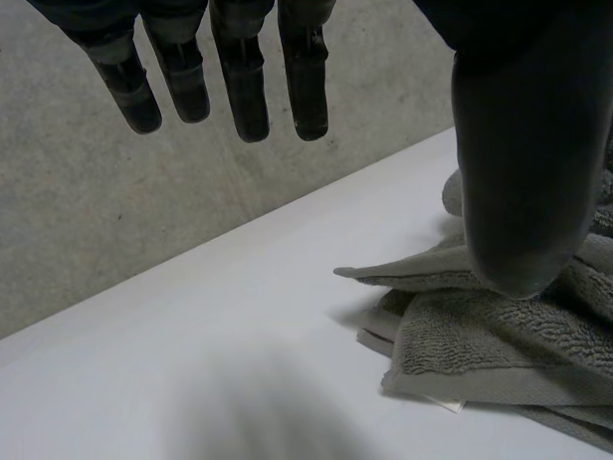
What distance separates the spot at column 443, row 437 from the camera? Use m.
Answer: Approximately 0.207 metres.
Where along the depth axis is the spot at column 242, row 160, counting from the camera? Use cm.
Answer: I'd say 72.3 centimetres.
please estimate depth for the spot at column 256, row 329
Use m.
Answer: The camera is 0.369 metres from the spot at column 256, row 329.
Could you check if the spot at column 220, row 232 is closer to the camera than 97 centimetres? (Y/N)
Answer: Y
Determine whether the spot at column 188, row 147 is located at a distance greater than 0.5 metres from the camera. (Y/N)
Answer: Y
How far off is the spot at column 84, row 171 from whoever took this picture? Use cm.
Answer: Estimated at 61.2 centimetres.
